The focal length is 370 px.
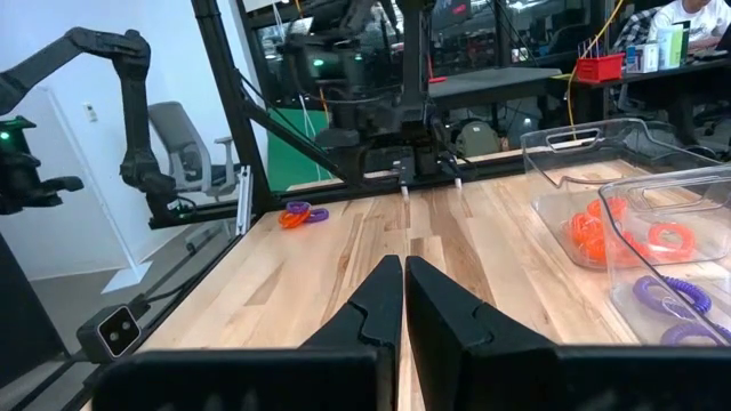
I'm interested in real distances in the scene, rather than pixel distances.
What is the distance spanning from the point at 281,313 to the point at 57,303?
2.771m

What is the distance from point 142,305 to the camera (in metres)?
0.445

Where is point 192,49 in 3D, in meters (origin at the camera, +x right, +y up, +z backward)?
(-1.514, 1.369, -3.205)

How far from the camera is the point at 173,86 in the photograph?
3067 mm

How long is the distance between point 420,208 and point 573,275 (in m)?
0.305

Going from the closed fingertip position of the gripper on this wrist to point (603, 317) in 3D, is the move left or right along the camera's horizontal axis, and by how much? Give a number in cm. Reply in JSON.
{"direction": "right", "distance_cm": 20.1}

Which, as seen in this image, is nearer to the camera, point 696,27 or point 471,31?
point 696,27

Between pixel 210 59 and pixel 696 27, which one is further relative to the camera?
pixel 696 27

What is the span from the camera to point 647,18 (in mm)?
2390

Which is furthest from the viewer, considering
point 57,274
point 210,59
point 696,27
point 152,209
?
point 57,274

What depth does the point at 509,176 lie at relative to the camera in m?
0.729

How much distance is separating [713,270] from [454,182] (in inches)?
17.15

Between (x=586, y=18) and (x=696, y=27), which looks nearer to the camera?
(x=696, y=27)

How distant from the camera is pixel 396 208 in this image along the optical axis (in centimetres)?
68.8

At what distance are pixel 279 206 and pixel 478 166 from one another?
431mm

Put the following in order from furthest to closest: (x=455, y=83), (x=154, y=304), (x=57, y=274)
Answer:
(x=57, y=274) > (x=455, y=83) > (x=154, y=304)

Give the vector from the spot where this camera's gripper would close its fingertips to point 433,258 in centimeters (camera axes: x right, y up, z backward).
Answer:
(7.7, -4.9, -38.0)

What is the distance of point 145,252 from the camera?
280.0 cm

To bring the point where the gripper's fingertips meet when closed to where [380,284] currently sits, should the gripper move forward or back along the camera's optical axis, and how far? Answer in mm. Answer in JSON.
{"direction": "back", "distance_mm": 25}

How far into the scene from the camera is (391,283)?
0.085 meters

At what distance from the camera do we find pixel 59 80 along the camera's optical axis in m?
2.329

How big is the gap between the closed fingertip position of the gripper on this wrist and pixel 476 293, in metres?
0.319

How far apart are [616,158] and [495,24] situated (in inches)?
103.02

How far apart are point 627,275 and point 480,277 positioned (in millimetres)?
141

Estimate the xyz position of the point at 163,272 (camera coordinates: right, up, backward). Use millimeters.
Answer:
(-1388, -447, -2528)

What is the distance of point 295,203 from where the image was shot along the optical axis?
745mm

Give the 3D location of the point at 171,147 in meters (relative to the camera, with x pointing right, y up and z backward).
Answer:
(-1.385, 0.421, -2.629)
